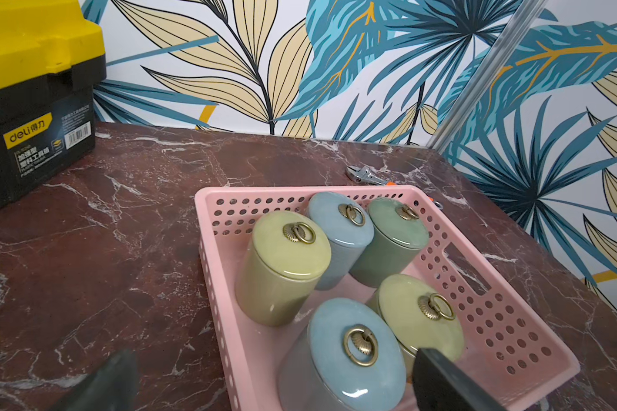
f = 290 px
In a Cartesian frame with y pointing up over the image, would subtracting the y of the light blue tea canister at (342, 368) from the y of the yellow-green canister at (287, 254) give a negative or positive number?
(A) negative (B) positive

(B)

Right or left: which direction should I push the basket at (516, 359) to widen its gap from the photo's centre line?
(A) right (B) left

(A)

